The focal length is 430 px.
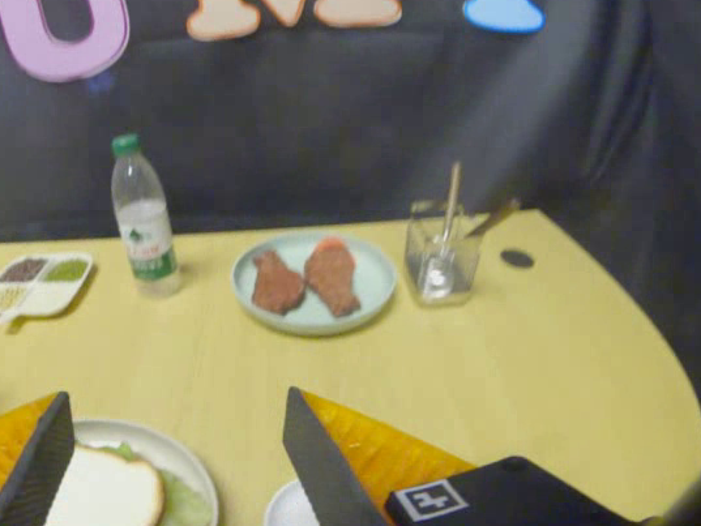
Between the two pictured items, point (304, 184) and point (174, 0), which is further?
point (304, 184)

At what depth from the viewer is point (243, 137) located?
0.633m

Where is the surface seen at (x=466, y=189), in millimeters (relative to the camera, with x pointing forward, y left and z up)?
(758, -221, 143)

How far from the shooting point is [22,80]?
18.80 inches

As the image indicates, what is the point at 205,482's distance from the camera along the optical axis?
27.1 centimetres

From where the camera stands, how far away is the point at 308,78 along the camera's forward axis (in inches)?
23.39

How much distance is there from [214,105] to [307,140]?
0.526ft

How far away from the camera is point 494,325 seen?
1.648ft

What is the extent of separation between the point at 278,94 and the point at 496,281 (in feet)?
1.454

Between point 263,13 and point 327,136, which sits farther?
point 327,136

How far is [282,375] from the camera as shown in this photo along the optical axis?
41.2 centimetres

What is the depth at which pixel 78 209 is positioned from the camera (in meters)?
0.646

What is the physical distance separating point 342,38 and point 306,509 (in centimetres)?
65.6

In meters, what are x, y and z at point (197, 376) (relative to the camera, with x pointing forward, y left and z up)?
(0.394, 0.144, -0.133)

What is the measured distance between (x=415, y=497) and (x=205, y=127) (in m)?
0.653

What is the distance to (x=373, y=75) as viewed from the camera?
23.95 inches

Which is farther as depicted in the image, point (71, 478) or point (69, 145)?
point (69, 145)

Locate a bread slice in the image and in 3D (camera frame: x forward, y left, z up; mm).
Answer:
[105,497], at (225, 151, -200)
